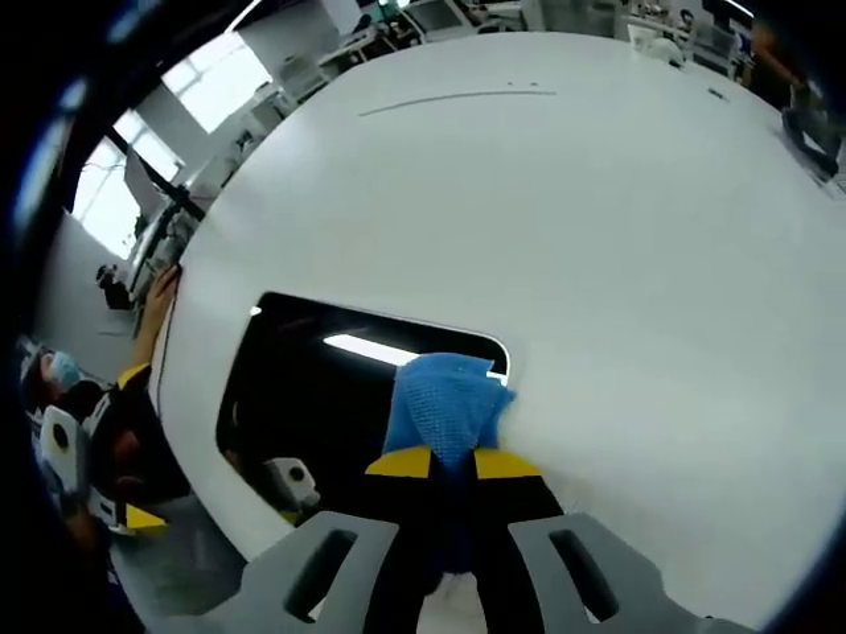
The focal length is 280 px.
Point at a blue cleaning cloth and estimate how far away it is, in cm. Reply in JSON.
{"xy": [447, 406], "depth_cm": 10.5}
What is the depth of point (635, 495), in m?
0.094
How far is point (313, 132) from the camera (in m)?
0.388
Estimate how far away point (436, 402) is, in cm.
10.6
